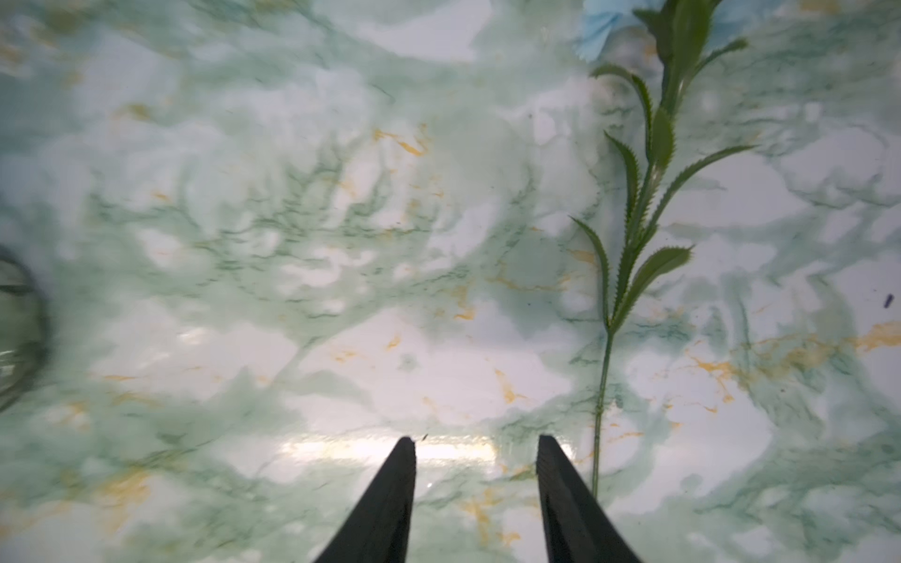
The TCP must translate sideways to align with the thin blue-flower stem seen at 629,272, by 0.07 m right.
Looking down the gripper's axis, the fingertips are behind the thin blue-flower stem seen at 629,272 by 0.07 m.
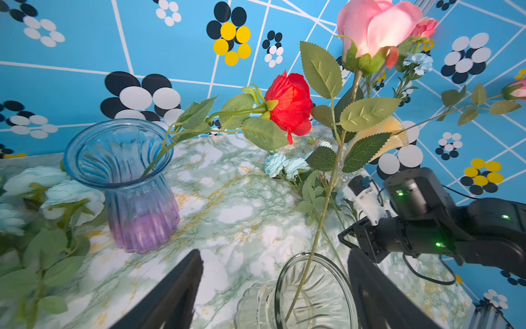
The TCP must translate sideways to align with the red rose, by 0.02 m right.
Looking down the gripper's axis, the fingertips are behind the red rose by 0.16 m.
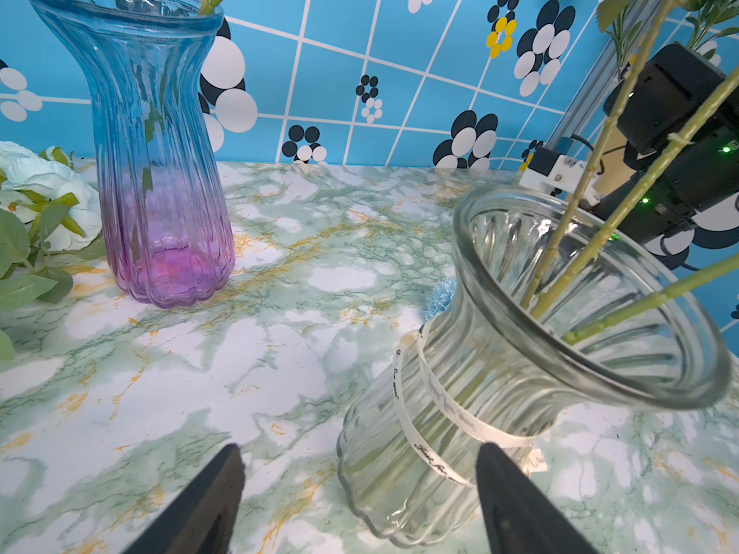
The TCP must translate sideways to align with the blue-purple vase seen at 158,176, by 0.14 m left.
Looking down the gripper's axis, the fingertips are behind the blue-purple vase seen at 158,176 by 0.18 m.
